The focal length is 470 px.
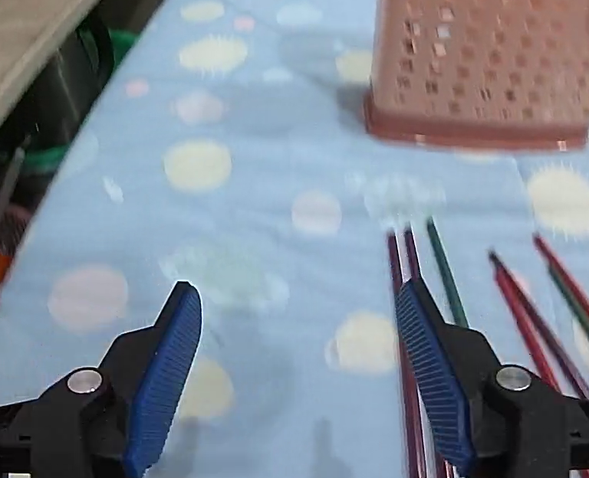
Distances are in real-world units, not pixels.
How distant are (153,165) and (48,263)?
0.099 metres

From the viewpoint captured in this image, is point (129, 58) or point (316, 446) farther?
point (129, 58)

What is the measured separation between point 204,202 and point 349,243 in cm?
9.3

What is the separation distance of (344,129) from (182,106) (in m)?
0.126

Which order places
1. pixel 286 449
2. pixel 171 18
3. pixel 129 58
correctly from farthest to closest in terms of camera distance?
1. pixel 171 18
2. pixel 129 58
3. pixel 286 449

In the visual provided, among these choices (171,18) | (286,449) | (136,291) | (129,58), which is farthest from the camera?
(171,18)

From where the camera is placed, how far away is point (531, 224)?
281 mm

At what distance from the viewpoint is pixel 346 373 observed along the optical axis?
0.749 feet

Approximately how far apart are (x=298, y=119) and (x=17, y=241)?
39.2cm

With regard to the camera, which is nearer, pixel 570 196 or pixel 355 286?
pixel 355 286

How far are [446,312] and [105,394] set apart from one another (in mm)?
206

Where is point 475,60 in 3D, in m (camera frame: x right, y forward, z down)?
(0.116, 0.269, -0.110)

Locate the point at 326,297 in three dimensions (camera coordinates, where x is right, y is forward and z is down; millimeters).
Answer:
(17, 254, 32)

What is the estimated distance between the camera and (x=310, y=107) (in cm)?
34.8

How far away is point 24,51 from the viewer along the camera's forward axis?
28.8 centimetres

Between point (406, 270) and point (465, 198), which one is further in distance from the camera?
point (465, 198)

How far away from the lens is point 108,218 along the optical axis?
0.925ft

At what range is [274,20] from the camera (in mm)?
436

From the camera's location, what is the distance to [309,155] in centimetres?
31.7

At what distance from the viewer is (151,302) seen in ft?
0.817

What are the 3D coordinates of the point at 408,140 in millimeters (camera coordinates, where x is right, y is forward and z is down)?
(82, 325, -69)

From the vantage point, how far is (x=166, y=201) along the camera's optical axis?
292mm

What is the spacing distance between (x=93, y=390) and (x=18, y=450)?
0.065 ft
